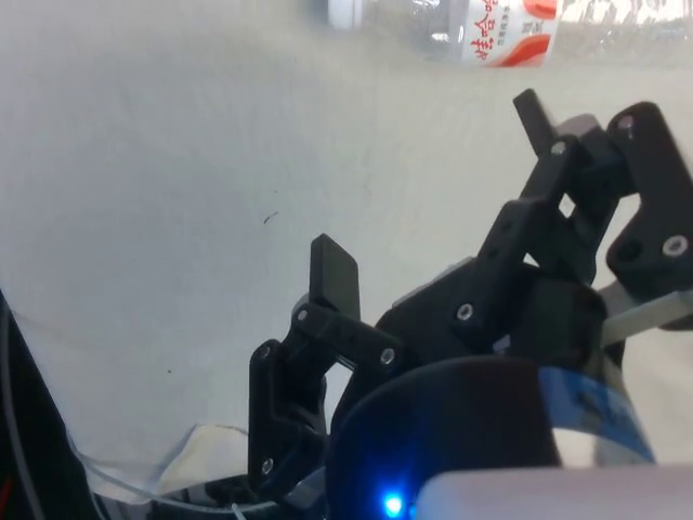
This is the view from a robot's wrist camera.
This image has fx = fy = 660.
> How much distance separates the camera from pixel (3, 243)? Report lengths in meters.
~0.518 meters.
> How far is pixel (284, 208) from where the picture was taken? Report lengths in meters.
~0.501 meters.
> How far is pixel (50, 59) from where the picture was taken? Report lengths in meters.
~0.417 meters.
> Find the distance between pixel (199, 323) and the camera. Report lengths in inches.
~23.0 inches.
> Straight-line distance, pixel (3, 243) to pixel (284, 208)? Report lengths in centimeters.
~22.2 centimeters.
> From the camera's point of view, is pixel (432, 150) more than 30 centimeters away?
Yes.
